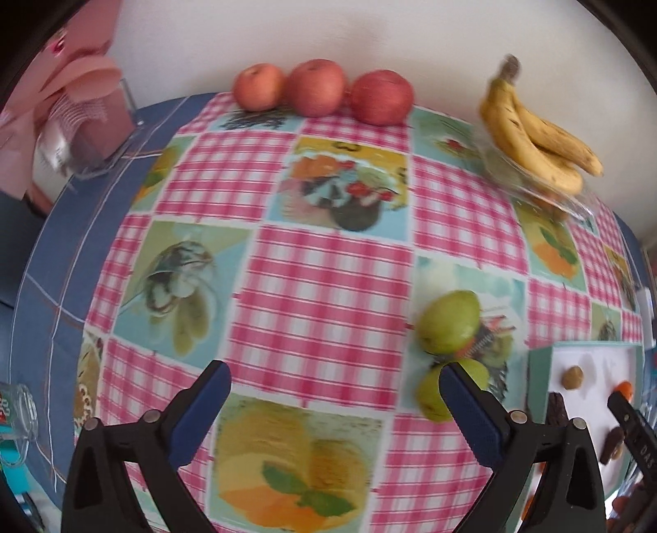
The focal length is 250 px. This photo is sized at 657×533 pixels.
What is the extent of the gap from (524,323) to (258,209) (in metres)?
0.253

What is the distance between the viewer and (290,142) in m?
0.226

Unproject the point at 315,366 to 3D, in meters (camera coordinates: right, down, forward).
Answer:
(-0.011, 0.052, 0.162)

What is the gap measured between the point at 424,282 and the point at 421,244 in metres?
0.032

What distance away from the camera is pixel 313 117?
253 millimetres

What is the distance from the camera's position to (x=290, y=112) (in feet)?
0.842

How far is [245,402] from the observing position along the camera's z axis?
15.1cm

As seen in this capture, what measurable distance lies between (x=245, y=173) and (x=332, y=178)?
0.083m

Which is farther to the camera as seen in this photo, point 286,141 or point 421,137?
point 421,137

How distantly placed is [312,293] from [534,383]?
7.82 inches

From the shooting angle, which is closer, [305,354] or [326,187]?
[305,354]

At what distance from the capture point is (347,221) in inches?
7.71

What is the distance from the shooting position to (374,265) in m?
0.186

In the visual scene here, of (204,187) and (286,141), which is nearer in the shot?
(204,187)

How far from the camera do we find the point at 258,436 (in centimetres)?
14.4

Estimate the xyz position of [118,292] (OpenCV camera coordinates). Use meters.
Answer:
(-0.197, 0.004, 0.170)

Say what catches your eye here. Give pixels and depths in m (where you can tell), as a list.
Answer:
- glass jar (19, 414)
- checked tablecloth (325, 295): 0.178 m

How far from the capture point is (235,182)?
0.675 feet
